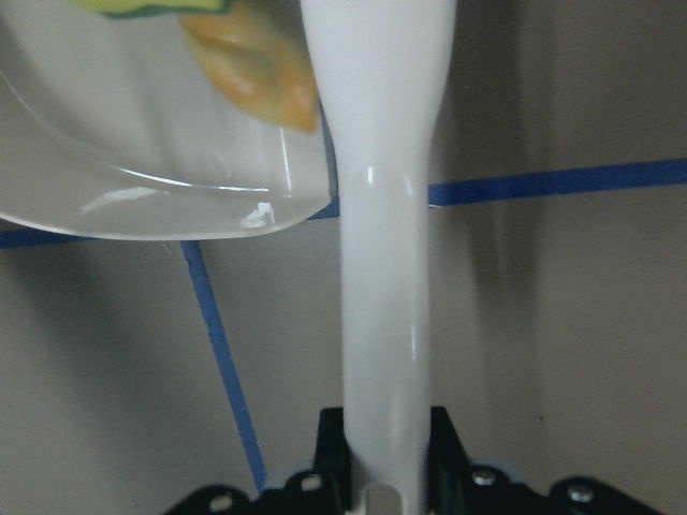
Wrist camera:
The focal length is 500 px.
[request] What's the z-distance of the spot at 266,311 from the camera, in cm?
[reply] Looks like 25.4 cm.
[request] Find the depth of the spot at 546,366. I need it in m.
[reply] The spot at 546,366 sits about 0.233 m away.
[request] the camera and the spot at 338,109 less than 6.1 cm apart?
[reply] no
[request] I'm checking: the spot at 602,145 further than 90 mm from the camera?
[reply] yes
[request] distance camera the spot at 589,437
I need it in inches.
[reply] The depth is 9.6 in.
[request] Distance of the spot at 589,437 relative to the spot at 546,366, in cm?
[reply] 4.7 cm
